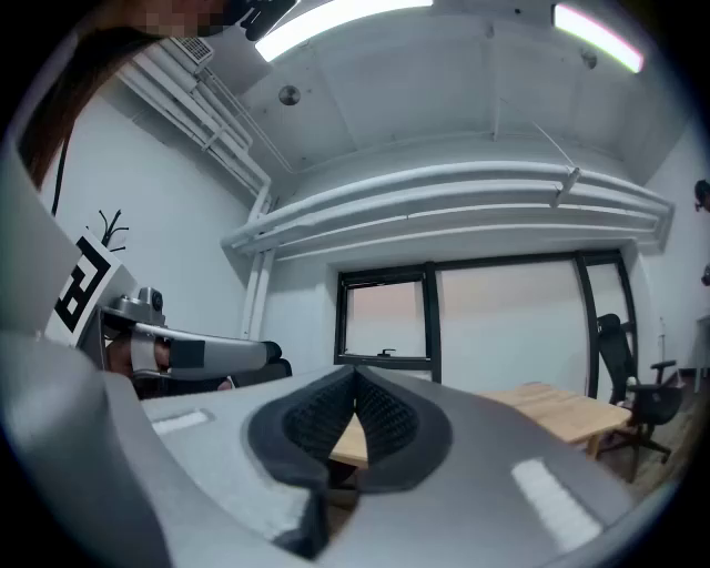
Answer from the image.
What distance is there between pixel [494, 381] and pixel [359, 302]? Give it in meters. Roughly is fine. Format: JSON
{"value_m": 1.45}
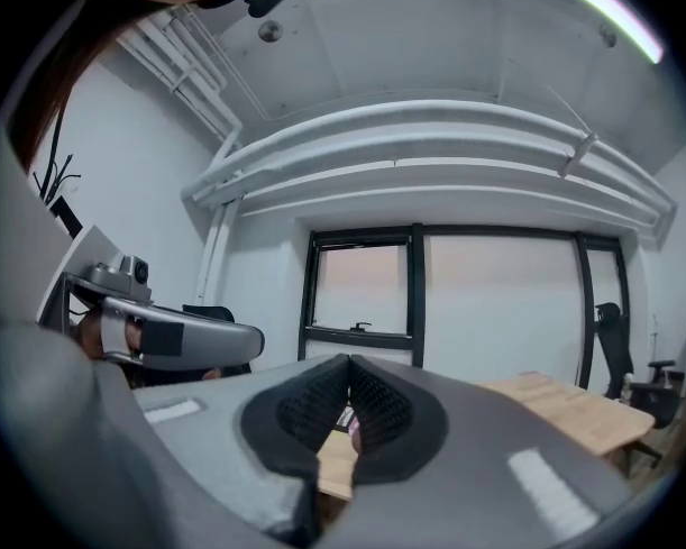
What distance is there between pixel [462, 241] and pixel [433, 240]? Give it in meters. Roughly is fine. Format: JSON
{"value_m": 0.23}
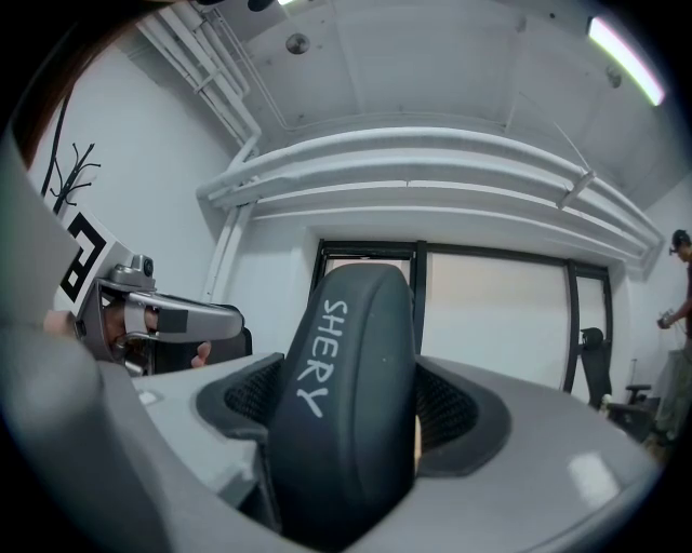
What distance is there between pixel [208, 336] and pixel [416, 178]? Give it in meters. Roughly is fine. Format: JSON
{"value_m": 1.18}
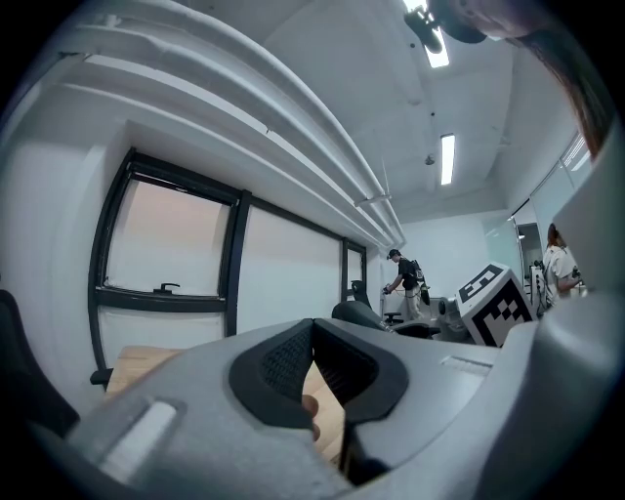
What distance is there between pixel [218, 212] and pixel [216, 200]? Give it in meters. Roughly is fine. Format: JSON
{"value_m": 0.09}
